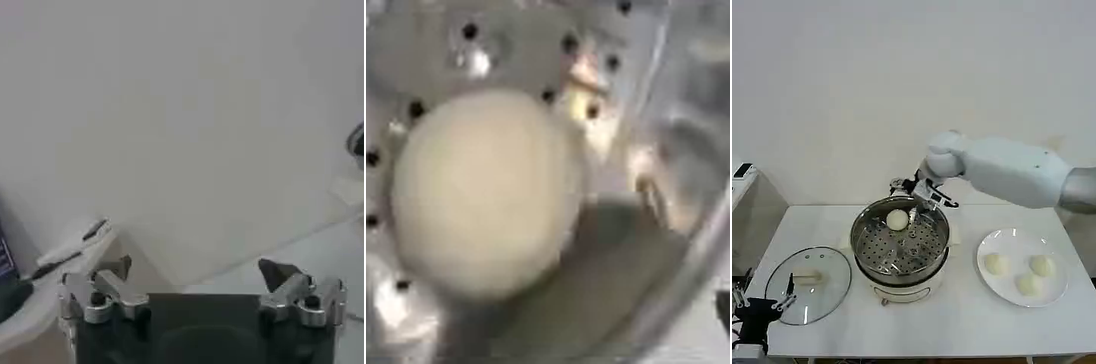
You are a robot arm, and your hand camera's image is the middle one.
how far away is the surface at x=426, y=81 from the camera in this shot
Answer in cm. about 28 cm
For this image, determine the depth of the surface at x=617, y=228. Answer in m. about 0.31 m
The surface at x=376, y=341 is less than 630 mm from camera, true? yep
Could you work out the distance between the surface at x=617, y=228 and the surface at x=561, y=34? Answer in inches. about 3 in
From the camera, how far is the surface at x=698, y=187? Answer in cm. about 30 cm
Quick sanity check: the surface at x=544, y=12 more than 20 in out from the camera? nope
